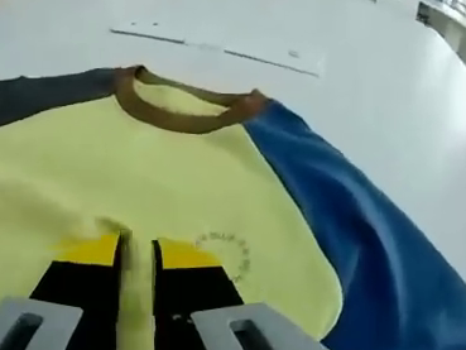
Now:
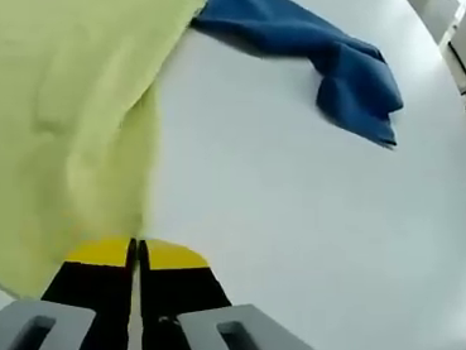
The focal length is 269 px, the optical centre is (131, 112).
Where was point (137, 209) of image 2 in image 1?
out of view
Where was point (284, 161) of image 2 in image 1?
out of view
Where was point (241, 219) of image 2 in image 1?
out of view
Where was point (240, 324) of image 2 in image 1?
on the gripper
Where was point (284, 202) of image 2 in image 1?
out of view
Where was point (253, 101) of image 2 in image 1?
out of view
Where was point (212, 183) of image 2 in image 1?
out of view
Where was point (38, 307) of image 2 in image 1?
on the gripper
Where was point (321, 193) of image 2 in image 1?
out of view
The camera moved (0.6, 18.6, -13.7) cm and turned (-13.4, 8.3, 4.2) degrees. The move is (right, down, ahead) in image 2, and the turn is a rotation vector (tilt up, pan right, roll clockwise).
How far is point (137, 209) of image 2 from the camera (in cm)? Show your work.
In image 1: out of view, so can't triangulate
Estimated depth ≈ 12.5 cm
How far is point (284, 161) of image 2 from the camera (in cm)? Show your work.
In image 1: out of view, so can't triangulate
Estimated depth ≈ 12.9 cm
